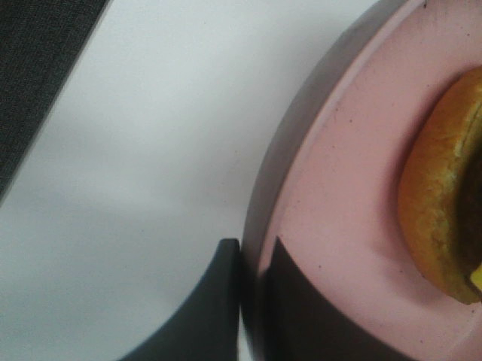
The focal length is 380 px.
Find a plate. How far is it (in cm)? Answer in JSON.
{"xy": [339, 188], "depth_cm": 12.4}
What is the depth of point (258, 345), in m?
0.093
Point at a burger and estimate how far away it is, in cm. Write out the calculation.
Pixel: (440, 204)
Edge pixels: (439, 98), (439, 289)
Size in the image = 289 - 98 = 191 px
Physical size ~ 6.8 cm
Depth = focal length * physical size / size in the image = 380 * 6.8 / 191 = 13.5 cm
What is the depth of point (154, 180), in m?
0.190
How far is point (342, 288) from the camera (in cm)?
13.3
